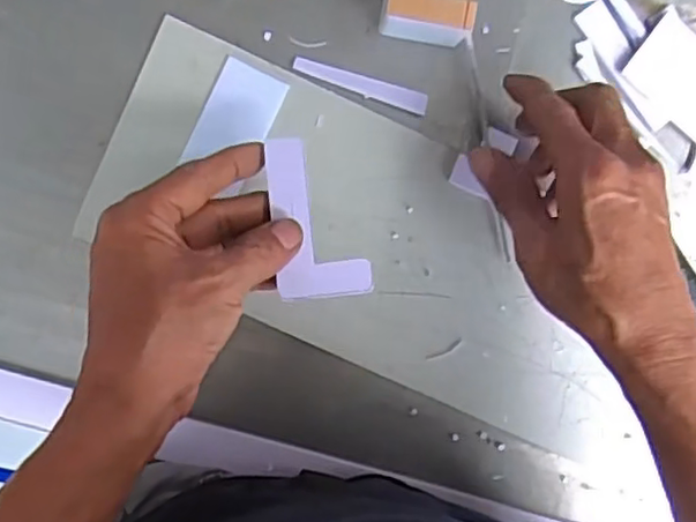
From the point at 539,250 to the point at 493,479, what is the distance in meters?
0.174

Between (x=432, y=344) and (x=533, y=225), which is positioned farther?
(x=432, y=344)

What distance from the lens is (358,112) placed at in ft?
1.417

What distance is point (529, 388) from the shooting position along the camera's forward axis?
1.468 feet

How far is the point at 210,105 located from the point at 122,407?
0.197 m

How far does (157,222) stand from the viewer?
0.332 meters

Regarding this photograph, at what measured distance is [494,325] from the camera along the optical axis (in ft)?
1.461

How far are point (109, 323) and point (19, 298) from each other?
0.149 m

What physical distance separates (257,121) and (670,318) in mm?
240

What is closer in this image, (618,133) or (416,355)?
(618,133)

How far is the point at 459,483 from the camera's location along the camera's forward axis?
0.457 metres

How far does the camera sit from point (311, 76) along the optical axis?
42.9 centimetres

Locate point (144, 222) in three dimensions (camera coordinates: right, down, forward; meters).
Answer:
(-0.090, -0.017, 0.327)

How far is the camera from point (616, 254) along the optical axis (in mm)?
329

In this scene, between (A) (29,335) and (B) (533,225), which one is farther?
(A) (29,335)

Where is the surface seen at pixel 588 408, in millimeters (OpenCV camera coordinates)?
(145, 89, 453)

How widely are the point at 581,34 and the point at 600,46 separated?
1.4 centimetres

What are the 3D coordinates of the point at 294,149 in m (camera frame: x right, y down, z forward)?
(-0.028, -0.058, 0.387)

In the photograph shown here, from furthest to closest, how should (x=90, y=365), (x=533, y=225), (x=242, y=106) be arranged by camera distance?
1. (x=242, y=106)
2. (x=533, y=225)
3. (x=90, y=365)

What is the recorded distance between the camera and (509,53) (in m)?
0.438

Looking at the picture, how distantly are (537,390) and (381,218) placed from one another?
13.9cm

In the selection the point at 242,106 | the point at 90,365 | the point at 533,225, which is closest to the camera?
the point at 90,365

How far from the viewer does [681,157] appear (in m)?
0.445
